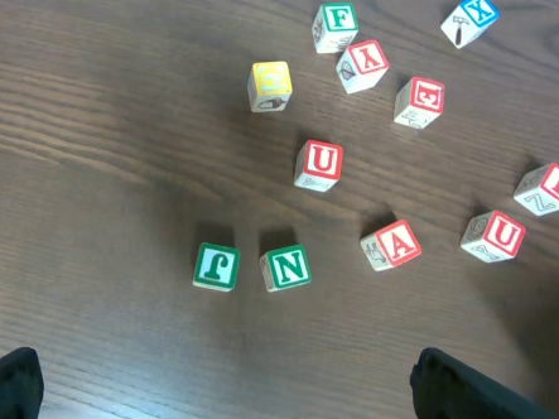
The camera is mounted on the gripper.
Seen from the camera, does reaching the yellow-topped cube at (269, 86) from its left put the hand between the block at (550, 187) and the yellow-topped cube at (269, 86)?
Answer:
No
From the camera's view, would pushing the block at (550, 187) on its left side make it slide toward the yellow-topped cube at (269, 86)?
Answer:
No
If your eyes travel up the frame, which of the yellow-topped cube at (269, 86) or the block at (550, 187) is the final one they meet?
Answer:
The yellow-topped cube
Scanning this photo from top to bottom, which do you reach first, the yellow-topped cube at (269, 86) or the block at (550, 187)?
Answer:
The yellow-topped cube
